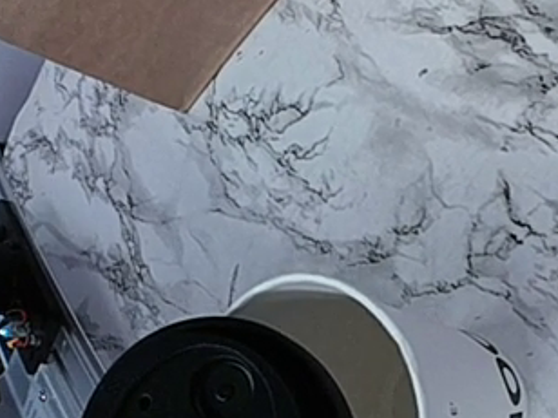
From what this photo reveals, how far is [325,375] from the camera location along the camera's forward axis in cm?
15.7

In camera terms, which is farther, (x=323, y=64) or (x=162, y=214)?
(x=162, y=214)

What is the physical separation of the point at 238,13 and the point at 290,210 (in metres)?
0.137

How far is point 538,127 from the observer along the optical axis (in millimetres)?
251

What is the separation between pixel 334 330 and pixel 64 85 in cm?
48.7

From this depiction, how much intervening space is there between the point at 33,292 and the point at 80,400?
11.2cm

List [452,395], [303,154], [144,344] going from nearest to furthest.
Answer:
[452,395] → [144,344] → [303,154]

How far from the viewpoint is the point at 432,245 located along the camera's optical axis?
0.275 metres

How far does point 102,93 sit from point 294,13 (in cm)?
21.9

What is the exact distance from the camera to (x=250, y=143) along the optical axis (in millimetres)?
373

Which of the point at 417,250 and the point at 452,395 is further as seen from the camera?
the point at 417,250

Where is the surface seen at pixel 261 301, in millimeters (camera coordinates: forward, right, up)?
(189, -5, -28)

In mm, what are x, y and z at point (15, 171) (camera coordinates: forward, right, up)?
(622, -279, 40)

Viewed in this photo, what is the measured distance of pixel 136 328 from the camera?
41.3 centimetres

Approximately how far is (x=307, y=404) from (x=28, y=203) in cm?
50.2

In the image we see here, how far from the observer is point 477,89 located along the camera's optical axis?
276 millimetres

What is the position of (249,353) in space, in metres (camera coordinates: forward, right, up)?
(0.159, -0.008, -0.037)

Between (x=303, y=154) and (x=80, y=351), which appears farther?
(x=80, y=351)

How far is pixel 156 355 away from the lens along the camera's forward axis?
0.172 meters

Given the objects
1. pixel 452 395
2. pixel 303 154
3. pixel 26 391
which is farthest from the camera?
pixel 26 391

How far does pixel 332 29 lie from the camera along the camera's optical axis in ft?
1.145

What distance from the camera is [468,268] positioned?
10.23 inches

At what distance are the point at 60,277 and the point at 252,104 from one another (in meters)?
0.237
